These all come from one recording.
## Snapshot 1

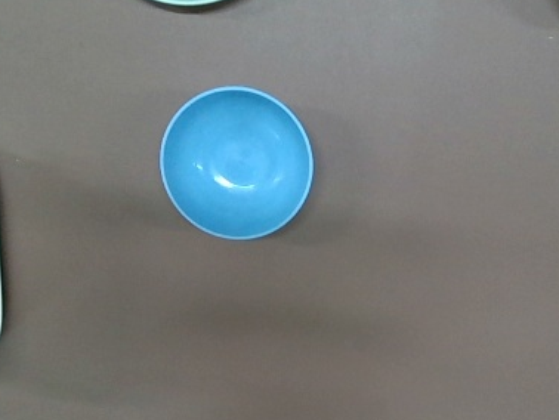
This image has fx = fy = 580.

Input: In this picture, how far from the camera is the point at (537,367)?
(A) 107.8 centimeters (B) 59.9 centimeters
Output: B
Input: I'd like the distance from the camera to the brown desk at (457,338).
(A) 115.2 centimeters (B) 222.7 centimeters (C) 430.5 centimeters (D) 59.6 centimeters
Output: D
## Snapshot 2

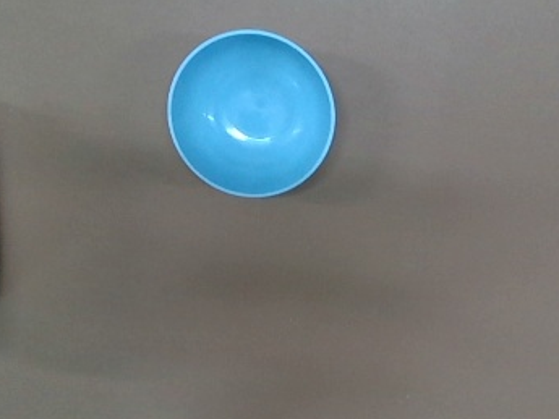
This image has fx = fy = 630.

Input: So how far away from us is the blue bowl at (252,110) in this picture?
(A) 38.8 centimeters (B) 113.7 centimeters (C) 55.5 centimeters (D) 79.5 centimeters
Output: C
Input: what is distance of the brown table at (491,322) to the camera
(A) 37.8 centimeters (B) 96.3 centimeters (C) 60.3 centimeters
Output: C
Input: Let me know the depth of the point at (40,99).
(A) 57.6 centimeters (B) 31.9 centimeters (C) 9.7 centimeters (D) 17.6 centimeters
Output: A
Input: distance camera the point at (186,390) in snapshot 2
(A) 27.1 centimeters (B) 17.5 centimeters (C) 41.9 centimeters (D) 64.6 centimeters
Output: D
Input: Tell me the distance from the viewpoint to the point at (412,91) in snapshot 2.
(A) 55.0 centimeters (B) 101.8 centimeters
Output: A
